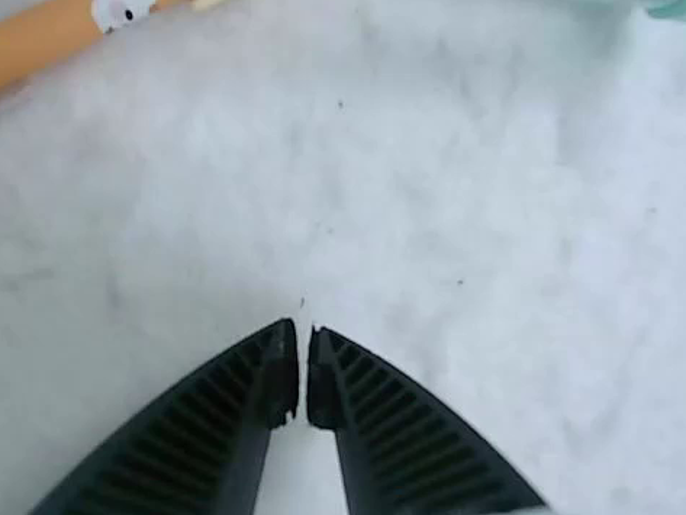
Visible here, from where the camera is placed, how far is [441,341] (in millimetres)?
153

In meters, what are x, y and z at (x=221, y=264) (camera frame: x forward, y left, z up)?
(0.150, 0.028, -0.002)

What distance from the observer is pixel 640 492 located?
15.5cm

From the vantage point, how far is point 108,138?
5.95 inches

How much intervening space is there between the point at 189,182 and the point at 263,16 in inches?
1.72

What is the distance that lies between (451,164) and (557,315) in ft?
0.144

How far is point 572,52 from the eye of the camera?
0.161 meters

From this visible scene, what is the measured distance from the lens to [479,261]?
6.10 inches

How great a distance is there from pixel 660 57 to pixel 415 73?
0.203 feet

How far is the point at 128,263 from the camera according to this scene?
149 mm

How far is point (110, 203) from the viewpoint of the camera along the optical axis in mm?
150

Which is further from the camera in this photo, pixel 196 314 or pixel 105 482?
pixel 196 314

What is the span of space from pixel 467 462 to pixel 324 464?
0.060m

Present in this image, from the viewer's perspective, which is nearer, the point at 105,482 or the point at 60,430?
the point at 105,482

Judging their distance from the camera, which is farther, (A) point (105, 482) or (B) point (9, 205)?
(B) point (9, 205)

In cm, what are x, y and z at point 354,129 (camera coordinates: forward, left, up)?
(15.6, -0.3, 3.1)

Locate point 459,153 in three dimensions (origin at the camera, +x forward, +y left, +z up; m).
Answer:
(0.157, -0.028, 0.025)

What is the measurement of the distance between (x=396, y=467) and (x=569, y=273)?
0.270 ft

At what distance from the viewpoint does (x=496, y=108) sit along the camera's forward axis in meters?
0.159

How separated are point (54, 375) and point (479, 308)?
0.097 metres

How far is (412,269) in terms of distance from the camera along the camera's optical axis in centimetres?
15.4
